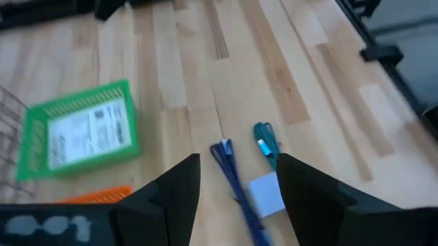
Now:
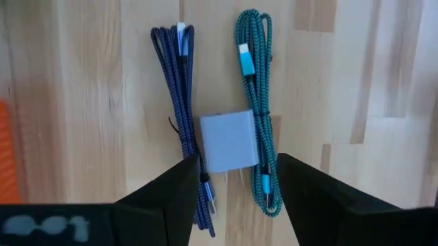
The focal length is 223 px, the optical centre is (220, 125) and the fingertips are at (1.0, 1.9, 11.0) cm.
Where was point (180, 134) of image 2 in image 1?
[238, 200]
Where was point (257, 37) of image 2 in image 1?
[265, 134]
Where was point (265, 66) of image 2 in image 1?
[275, 147]
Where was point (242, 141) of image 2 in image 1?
[275, 190]
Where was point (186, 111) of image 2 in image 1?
[237, 183]
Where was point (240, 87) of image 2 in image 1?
[265, 162]
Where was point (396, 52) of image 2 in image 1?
[360, 118]
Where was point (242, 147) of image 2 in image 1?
[274, 195]
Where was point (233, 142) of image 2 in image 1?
[269, 192]
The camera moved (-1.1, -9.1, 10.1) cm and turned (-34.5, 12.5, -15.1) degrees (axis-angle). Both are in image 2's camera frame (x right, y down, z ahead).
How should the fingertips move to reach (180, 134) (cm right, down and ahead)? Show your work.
In image 1: (238, 200)
Lens distortion: small
Without the rotation = (238, 200) rotated by (34.5, -12.5, 15.1) degrees = (186, 58)
Shift in y = 58 - 134 = -76 px
Pixels from centre = 58 - 125 = -67 px
Depth = (focal length * move down - pixels from centre * move ahead) / shift = (223 * (-9.1) - (-67) * 10.1) / (-76) = (-2029.3 - (-676.7)) / (-76) = -1352.6 / (-76) = 17.8 cm
Right of the camera = (x - centre x) * depth / focal length = (180 - 220) * 17.8 / 223 = -3.2 cm
Down from the camera = (y - centre y) * depth / focal length = (134 - 125) * 17.8 / 223 = 0.7 cm
From the fingertips = (right, down, depth) - fingertips = (-3.2, 0.7, 17.8) - (1.0, 1.9, 11.0) = (-4.2, -1.2, 6.8) cm
Would closing now pinch that exact spot? no
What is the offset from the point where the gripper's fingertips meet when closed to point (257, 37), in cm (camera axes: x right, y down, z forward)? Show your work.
In image 1: (265, 134)
Lens distortion: small
Without the rotation = (265, 134) rotated by (34.5, -12.5, 15.1) degrees = (233, -5)
Shift in y = -5 - 37 = -42 px
Pixels from centre = -5 - 125 = -130 px
Depth = (focal length * move down - pixels from centre * move ahead) / shift = (223 * (-9.1) - (-130) * 10.1) / (-42) = (-2029.3 - (-1313)) / (-42) = -716.3 / (-42) = 17.1 cm
Right of the camera = (x - centre x) * depth / focal length = (257 - 220) * 17.1 / 223 = 2.8 cm
Down from the camera = (y - centre y) * depth / focal length = (37 - 125) * 17.1 / 223 = -6.7 cm
From the fingertips = (right, down, depth) - fingertips = (2.8, -6.7, 17.1) - (1.0, 1.9, 11.0) = (1.8, -8.6, 6.1) cm
Would closing now pinch that exact spot? no
